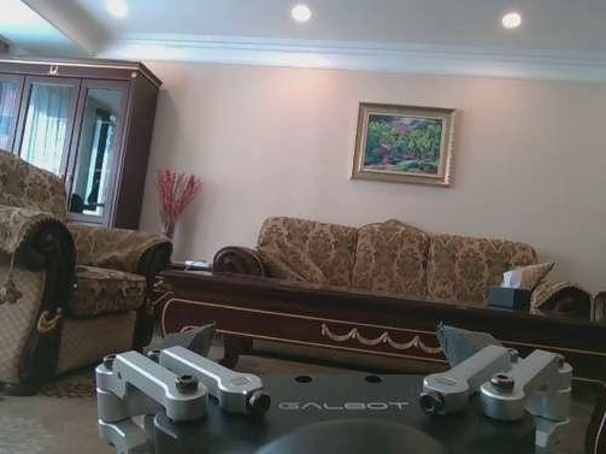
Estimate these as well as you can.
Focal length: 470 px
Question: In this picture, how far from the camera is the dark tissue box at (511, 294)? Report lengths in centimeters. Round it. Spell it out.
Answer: one hundred ninety-one centimetres

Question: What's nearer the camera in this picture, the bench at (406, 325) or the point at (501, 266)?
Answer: the bench at (406, 325)

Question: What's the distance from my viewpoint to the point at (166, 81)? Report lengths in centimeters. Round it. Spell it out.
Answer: four hundred twenty-one centimetres

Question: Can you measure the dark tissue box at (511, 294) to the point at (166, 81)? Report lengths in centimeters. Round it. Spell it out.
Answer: three hundred forty-eight centimetres

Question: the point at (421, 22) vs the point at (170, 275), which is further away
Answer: the point at (421, 22)

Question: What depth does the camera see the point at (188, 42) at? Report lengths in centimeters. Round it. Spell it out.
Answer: four hundred twenty centimetres

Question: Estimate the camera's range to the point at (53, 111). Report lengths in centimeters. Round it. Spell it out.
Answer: three hundred ninety-one centimetres

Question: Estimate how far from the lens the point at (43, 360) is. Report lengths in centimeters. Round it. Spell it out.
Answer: one hundred seventy-six centimetres

